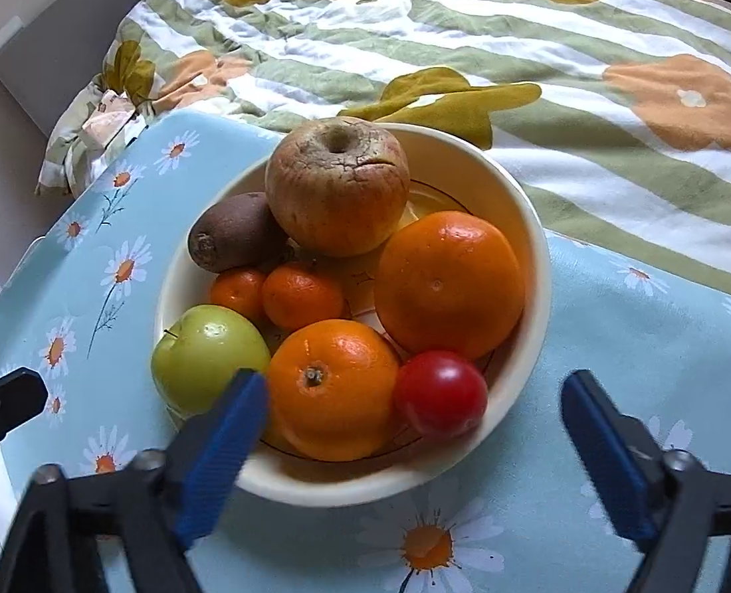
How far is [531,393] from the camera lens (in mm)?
168

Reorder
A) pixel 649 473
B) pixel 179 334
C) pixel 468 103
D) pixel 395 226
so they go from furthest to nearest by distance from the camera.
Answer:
pixel 468 103, pixel 395 226, pixel 179 334, pixel 649 473

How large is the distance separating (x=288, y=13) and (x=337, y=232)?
99.5 centimetres

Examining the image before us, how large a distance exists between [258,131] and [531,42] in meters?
0.524

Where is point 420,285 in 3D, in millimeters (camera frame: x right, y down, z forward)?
(20, -4, 147)

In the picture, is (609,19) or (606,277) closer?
(606,277)

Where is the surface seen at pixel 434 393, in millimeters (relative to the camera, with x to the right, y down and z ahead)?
(22, 32, 130)

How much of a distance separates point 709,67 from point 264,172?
2.368 feet

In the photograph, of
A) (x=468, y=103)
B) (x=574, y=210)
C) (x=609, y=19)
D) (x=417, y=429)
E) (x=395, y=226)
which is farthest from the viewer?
(x=609, y=19)

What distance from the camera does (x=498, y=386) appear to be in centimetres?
14.5

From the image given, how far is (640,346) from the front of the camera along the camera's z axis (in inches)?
6.26

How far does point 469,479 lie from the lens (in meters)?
0.159

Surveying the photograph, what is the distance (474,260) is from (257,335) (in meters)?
0.096

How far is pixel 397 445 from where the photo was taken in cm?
15.2

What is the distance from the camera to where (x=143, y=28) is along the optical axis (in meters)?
0.830

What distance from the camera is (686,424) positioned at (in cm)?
13.5

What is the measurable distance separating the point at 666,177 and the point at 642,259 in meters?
0.129

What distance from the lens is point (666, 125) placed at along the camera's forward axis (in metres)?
0.392

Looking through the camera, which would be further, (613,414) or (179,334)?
(179,334)

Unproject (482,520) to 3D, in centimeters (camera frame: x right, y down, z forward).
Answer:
(4.6, 9.6, 15.0)

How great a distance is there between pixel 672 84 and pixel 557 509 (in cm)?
63.3

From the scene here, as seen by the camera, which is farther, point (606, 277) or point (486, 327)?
point (606, 277)

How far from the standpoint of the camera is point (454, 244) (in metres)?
0.146
